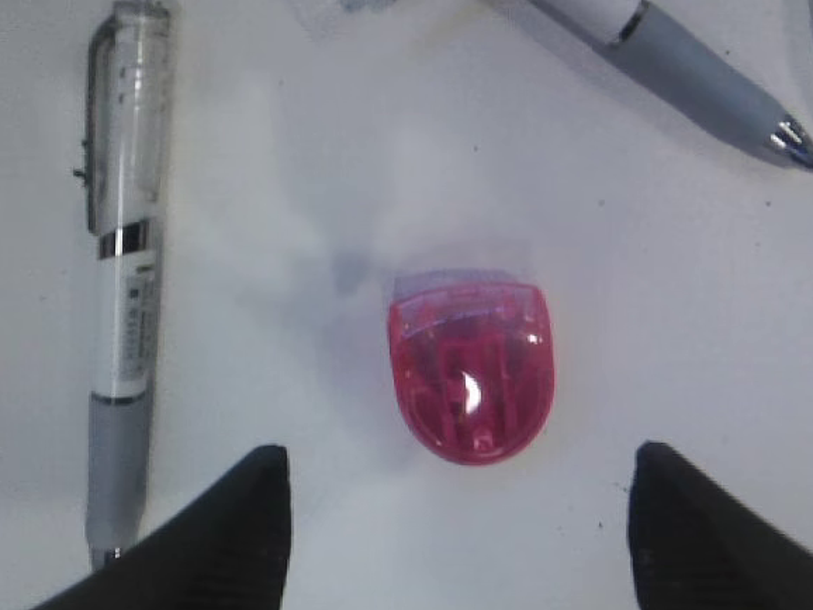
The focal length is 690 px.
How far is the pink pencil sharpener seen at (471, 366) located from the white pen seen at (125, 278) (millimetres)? My estimate is 78 mm.
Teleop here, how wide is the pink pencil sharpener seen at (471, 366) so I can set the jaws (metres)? I'd say 0.036 m.
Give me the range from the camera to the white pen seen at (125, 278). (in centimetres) Looks like 15.1 cm.
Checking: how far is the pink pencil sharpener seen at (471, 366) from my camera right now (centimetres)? The depth is 15.3 cm.
